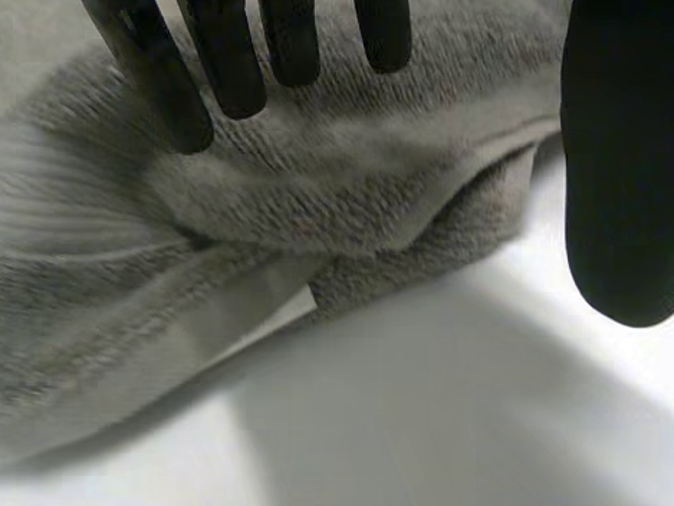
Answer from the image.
Operator: Can you tell how far point x=362, y=483 is from the camera? Report lengths in centimetres.
Robot: 24.0 cm
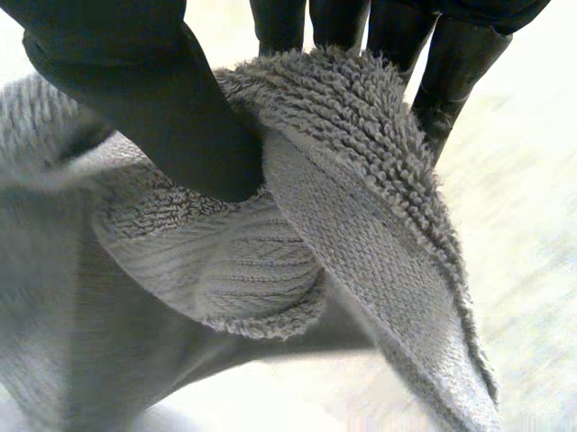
Operator: Can you tell how far point x=466, y=130 is from the camera? Report lengths in centimetres.
Robot: 53.2 cm
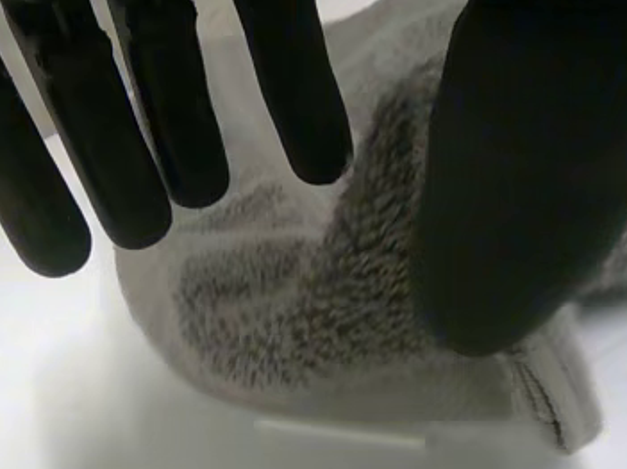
Operator: Can you tell how far point x=145, y=414 is from the camera? Report lengths in centimetres.
Robot: 19.5 cm
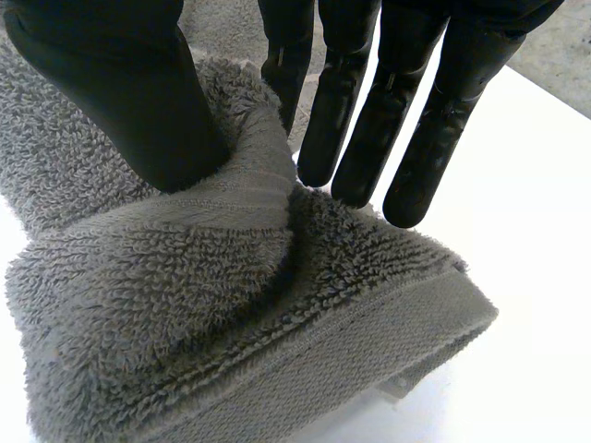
Operator: Can you tell how far point x=568, y=61 is from the camera? Report lengths in centimetres.
Robot: 53.1 cm
